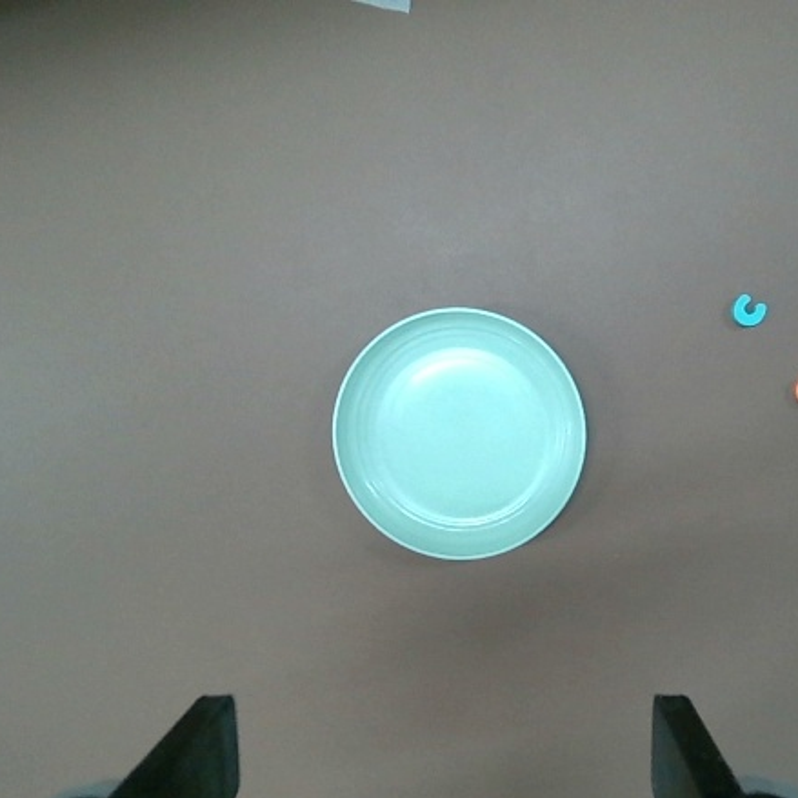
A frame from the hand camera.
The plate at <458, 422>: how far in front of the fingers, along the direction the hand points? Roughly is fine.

It's 41 centimetres.

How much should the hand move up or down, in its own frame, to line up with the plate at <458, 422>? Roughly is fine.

Jog 4 centimetres up.

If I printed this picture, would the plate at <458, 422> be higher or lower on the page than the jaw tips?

In the picture, the plate at <458, 422> appears higher than the jaw tips.

